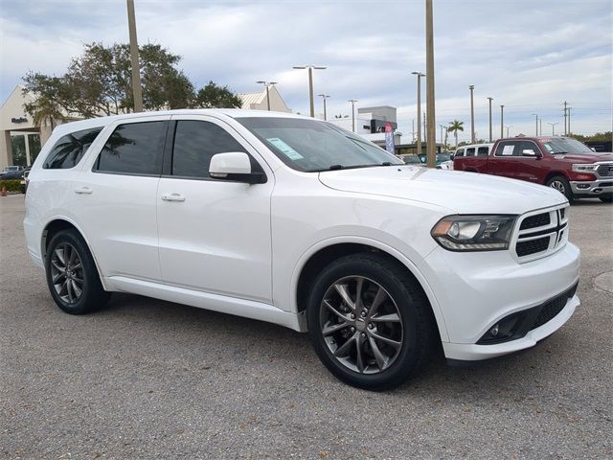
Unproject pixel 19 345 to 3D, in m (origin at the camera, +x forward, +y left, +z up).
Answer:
(4.48, 2.28, -0.92)

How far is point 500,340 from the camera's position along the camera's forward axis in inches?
121

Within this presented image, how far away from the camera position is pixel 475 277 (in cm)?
299

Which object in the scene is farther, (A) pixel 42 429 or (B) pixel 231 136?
(B) pixel 231 136

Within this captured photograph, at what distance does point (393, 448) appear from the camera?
2750 millimetres

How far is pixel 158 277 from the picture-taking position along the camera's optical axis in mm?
4434

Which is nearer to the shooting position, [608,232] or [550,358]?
[550,358]

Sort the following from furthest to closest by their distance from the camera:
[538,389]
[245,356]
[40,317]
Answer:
[40,317] > [245,356] > [538,389]

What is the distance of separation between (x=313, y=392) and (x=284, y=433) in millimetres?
527

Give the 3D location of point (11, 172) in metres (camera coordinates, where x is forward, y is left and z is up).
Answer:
(47.31, 24.82, 4.87)

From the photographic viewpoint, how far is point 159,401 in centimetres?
336

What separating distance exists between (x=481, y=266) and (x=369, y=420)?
3.36ft

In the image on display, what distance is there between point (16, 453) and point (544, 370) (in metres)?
3.08

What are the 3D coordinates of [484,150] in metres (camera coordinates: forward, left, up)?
(17.38, -5.48, 2.44)

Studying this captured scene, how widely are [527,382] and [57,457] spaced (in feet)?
8.72

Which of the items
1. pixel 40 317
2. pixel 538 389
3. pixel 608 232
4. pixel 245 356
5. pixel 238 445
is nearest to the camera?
pixel 238 445

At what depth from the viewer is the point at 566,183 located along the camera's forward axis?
13.9m

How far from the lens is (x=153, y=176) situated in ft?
14.7

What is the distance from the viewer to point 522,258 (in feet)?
10.4

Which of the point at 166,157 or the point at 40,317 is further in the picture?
the point at 40,317

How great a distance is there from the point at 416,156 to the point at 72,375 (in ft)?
107

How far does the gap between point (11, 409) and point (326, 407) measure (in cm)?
185

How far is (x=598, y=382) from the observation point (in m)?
3.39
